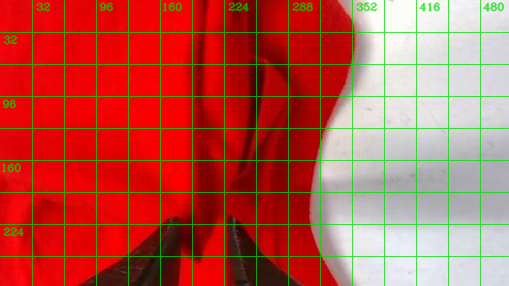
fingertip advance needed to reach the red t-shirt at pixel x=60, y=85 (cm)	7.5
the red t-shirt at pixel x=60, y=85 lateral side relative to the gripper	left
